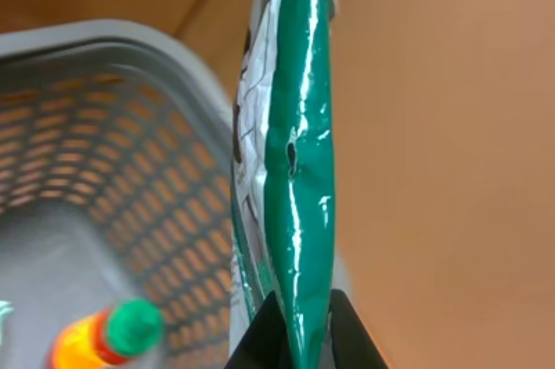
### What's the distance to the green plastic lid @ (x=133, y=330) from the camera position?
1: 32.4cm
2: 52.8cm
1: 32.4cm

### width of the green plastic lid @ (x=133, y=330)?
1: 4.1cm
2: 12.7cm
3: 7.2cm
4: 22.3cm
1: 4.1cm

